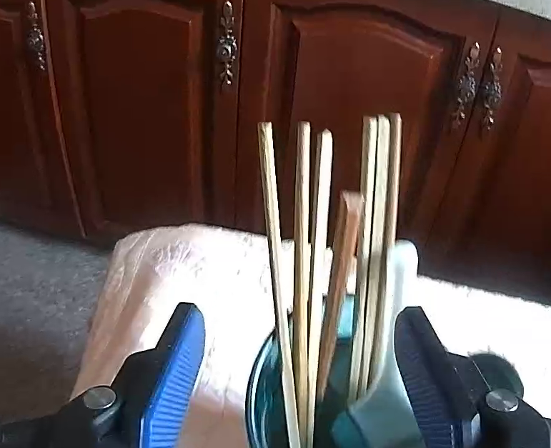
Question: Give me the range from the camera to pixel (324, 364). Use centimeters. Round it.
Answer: around 22 centimeters

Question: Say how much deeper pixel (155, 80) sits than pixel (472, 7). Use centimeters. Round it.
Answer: around 19 centimeters

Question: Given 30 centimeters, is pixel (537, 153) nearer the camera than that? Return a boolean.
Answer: false

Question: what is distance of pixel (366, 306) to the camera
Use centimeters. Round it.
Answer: around 22 centimeters

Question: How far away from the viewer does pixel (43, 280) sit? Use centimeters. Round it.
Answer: around 103 centimeters

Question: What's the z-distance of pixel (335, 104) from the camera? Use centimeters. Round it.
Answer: around 72 centimeters

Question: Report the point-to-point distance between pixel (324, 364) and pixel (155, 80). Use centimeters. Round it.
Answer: around 67 centimeters

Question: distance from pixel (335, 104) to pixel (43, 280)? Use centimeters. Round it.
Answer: around 85 centimeters

